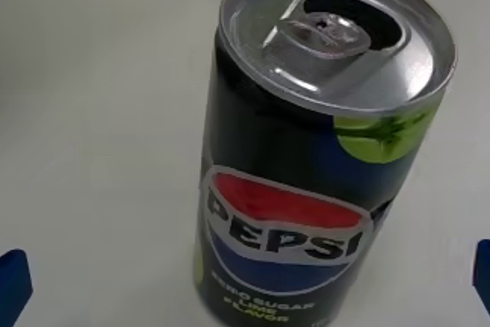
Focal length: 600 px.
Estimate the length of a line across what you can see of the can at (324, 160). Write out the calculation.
Real size: about 4.8 cm
Endpoints: (207, 106), (396, 194)
Size in the image = sqrt((396 - 207)^2 + (194 - 106)^2) = 208 px
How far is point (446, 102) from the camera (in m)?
0.272
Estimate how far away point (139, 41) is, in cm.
27.6
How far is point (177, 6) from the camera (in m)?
0.299
